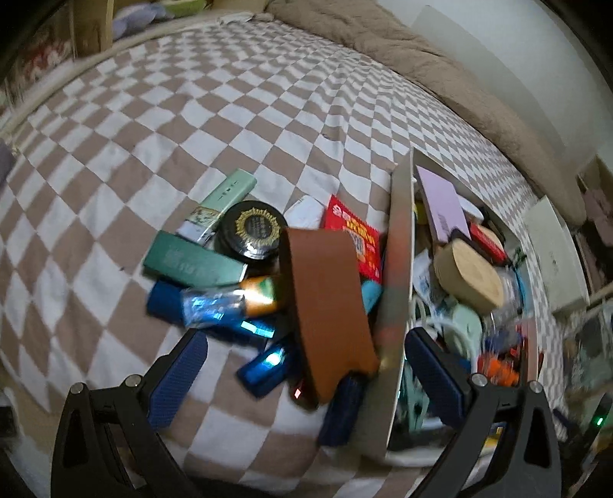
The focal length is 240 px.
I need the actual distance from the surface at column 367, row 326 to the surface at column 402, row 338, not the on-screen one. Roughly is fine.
24 mm

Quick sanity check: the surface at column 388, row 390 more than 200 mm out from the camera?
no

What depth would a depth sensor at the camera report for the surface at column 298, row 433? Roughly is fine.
124 mm

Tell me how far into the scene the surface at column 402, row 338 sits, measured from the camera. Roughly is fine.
131 mm

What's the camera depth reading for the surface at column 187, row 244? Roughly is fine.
141 mm

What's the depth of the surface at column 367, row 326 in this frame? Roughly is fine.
141 mm

